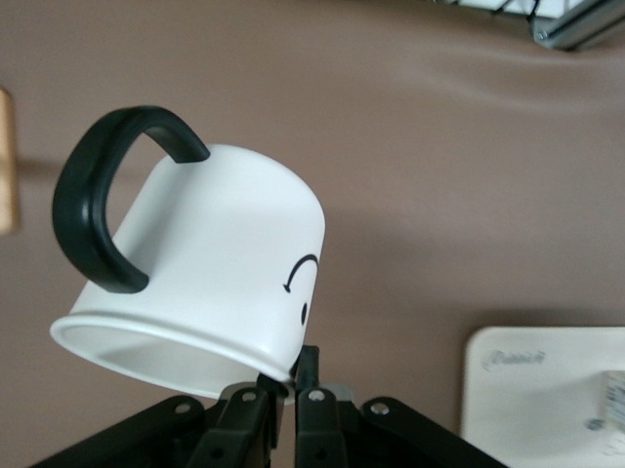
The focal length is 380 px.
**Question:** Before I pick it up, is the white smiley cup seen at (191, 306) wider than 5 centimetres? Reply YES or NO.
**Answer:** YES

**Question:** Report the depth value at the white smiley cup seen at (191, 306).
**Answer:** Close to 119 millimetres.

